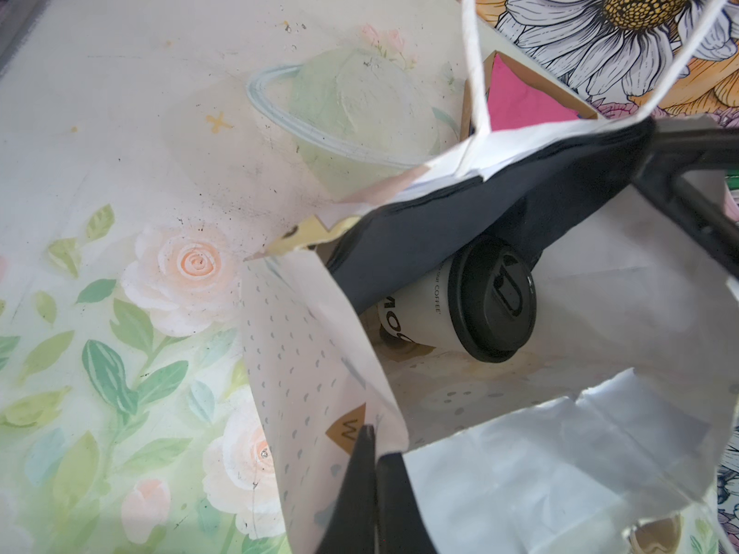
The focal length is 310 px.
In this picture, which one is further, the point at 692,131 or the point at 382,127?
the point at 382,127

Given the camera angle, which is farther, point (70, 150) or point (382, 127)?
point (382, 127)

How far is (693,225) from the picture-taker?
12.2 cm

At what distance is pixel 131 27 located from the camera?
11.27 inches

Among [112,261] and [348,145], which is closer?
[112,261]

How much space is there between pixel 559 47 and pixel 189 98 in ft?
1.85

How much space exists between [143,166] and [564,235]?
34.7cm

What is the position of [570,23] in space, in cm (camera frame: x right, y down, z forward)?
(31.2, -37.0, 46.3)

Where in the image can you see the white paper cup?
(416,311)

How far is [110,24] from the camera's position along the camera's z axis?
280mm

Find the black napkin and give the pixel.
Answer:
(443,231)

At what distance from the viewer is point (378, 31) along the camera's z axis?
392 millimetres

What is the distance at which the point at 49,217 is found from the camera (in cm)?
25.0

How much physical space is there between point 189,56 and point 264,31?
85mm

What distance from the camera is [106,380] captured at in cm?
25.3

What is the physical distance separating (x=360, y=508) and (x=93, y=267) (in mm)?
297

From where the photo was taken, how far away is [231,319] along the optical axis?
0.956 ft

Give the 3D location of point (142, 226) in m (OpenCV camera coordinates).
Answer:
(-0.196, -0.041, 0.273)

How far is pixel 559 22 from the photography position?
468 mm
